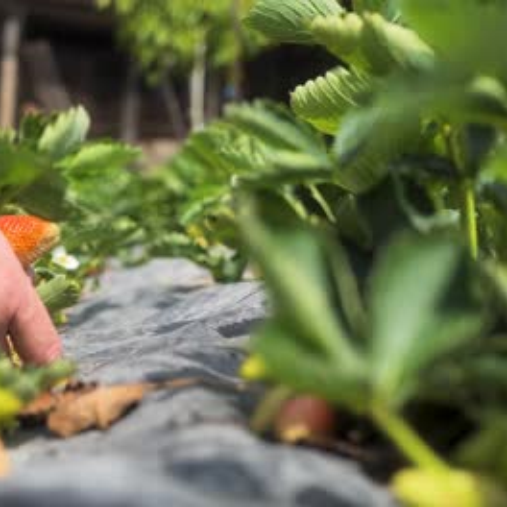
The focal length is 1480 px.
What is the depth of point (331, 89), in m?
0.641
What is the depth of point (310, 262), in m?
0.460
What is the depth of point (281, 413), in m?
0.495
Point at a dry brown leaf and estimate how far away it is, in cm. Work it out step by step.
Position in the image: (91, 404)
Endpoints: (22, 419), (198, 381)
Span in pixels = √((198 − 22)² + (419 − 381)²) = 180 px
Actual span ≈ 6.8 cm
Distance = focal length × actual span / span in pixels = 1480 × 6.8 / 180 = 55.9 cm
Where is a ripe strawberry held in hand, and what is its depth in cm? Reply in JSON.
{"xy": [27, 237], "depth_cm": 76.2}
